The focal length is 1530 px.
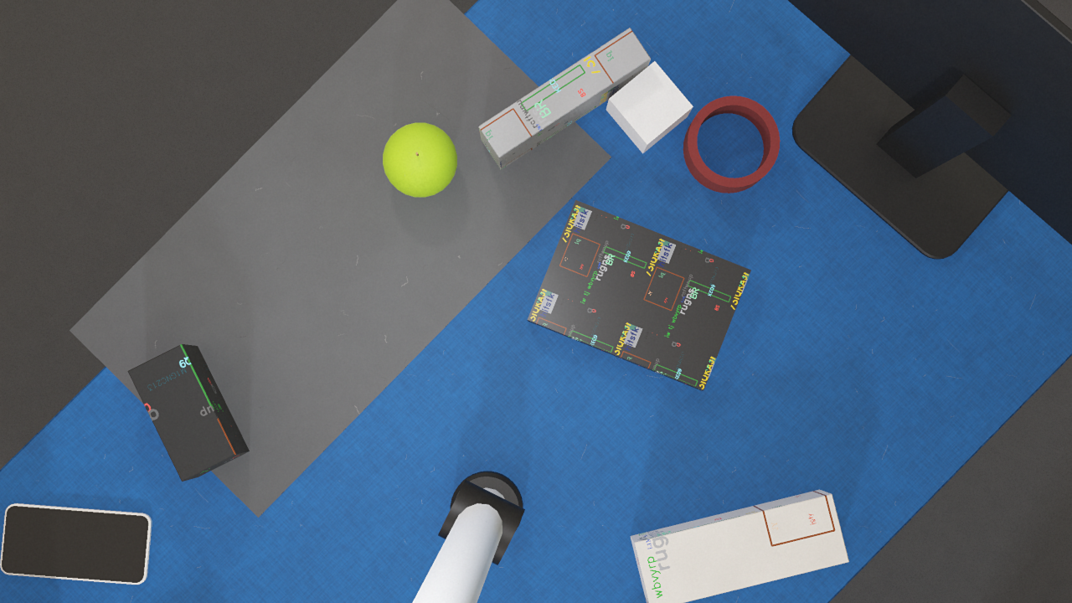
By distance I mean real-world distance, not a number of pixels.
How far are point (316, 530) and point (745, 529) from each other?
1.458 feet

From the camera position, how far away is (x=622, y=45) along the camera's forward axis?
1.54 m

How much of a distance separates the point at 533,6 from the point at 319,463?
535mm

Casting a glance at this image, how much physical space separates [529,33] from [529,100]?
0.13 m

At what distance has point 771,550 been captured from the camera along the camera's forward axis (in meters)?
1.53

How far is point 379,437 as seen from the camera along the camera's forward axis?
1.60m

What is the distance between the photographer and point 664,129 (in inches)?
61.40

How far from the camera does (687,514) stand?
159.9 centimetres

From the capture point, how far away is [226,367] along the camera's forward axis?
1.60 meters

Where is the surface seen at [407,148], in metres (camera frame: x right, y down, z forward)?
(-0.130, -0.155, 1.548)

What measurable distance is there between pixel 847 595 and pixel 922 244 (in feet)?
3.35

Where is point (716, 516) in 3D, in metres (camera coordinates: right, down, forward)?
(0.187, 0.223, 1.585)

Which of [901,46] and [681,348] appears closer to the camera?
[901,46]

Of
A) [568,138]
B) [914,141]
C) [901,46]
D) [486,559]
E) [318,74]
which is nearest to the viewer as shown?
[486,559]

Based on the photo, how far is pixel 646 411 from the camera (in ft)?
5.26

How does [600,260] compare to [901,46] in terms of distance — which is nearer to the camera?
[901,46]

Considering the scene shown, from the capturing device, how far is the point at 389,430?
160.3 centimetres
